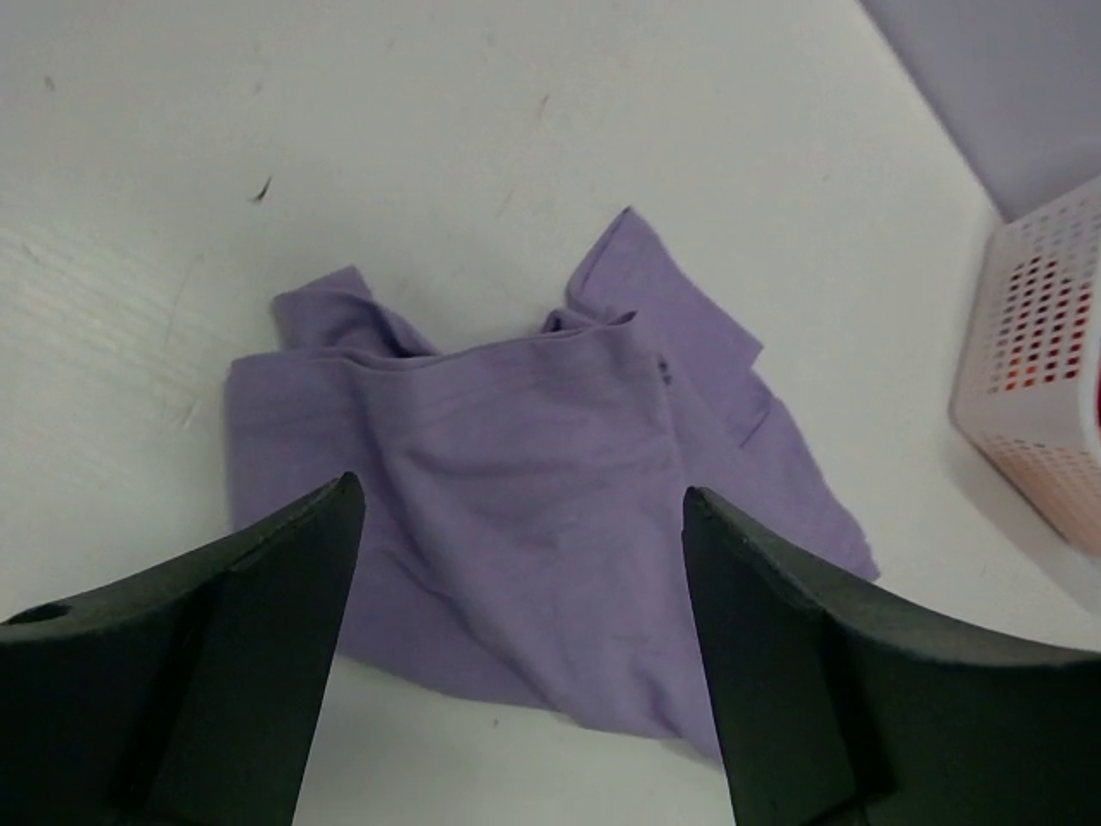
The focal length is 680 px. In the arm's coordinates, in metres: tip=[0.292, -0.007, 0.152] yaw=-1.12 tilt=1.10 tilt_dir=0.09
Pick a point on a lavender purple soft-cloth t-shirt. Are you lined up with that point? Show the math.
Lavender purple soft-cloth t-shirt: at (525, 465)
Where the gripper would land, going straight down: (330, 490)
Gap right in the image ≈ 0.071 m
Gap up in the image ≈ 0.011 m
Image right, in the arm's axes = (cos(yaw), sin(yaw)) = (cos(-1.12), sin(-1.12)) = (0.436, -0.900)
Image up, in the arm's axes = (-sin(yaw), cos(yaw)) = (0.900, 0.436)
Move = gap right × image right + gap up × image up = 0.071 × (0.436, -0.900) + 0.011 × (0.900, 0.436) = (0.041, -0.059) m
New position = tip + move = (0.292, -0.007) + (0.041, -0.059) = (0.333, -0.066) m
Distance to move = √(0.041² + (-0.059)²) = 0.072 m
Lined up (within 0.02 m)? 0.072 ≥ 0.02, so no
